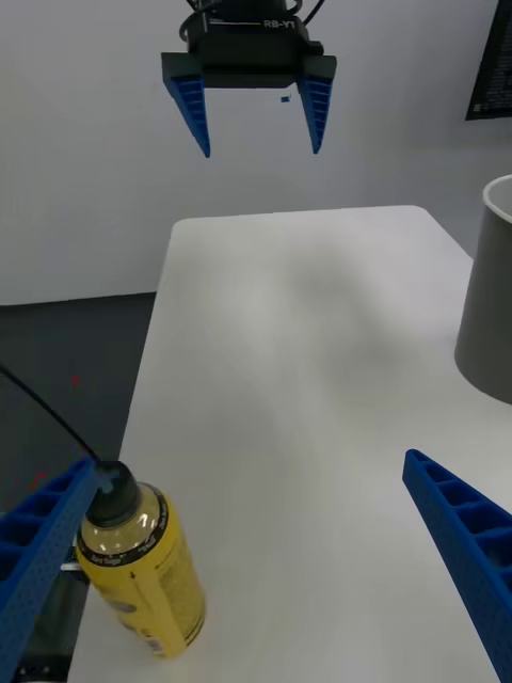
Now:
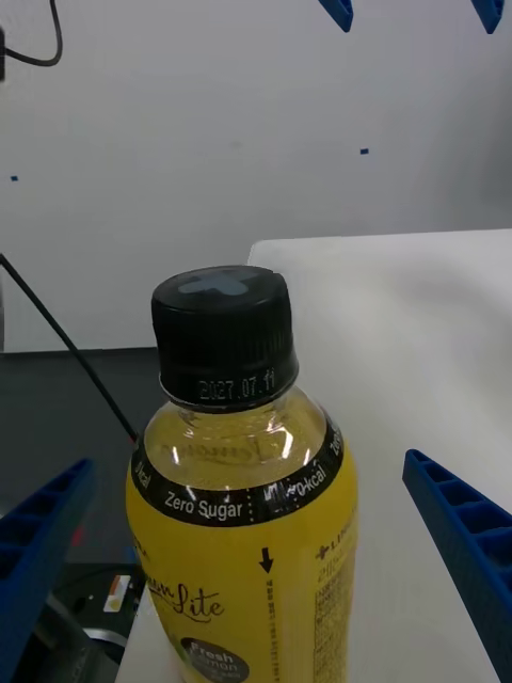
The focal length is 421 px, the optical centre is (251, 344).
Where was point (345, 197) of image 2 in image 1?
[264, 146]
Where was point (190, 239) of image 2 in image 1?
[112, 190]
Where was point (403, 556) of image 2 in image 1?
[253, 517]
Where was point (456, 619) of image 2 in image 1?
[275, 551]
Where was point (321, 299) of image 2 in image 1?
[224, 296]
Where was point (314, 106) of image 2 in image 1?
hidden
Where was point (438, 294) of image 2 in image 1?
[320, 286]
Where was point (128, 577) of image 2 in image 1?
hidden
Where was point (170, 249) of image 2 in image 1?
[92, 201]
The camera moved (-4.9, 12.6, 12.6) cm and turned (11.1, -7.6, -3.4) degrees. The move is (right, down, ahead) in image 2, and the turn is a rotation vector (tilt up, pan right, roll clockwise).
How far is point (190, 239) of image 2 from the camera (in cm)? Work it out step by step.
In image 1: (112, 190)
Lens distortion: small
With the camera's turn undone = (112, 190) rotated by (-11.1, 7.6, 3.4) degrees = (183, 275)
Parallax in y = 275 - 239 = 36 px
Pixels from centre = 275 - 344 = -69 px
Depth = (focal length * move down - pixels from centre * move ahead) / parallax = (421 * 12.6 - (-69) * 12.6) / 36 = (5304.6 - (-869.4)) / 36 = 6174 / 36 = 171.5 cm
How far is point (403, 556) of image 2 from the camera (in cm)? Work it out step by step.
In image 1: (253, 517)
Lens distortion: small
With the camera's turn undone = (253, 517) rotated by (-11.1, 7.6, 3.4) degrees = (298, 626)
Parallax in x = 298 - 403 = -105 px
Pixels from centre = 298 - 251 = 47 px
Depth = (focal length * move right - pixels from centre * move ahead) / parallax = (421 * (-4.9) - 47 * 12.6) / (-105) = (-2062.9 - 592.2) / (-105) = -2655.1 / (-105) = 25.3 cm
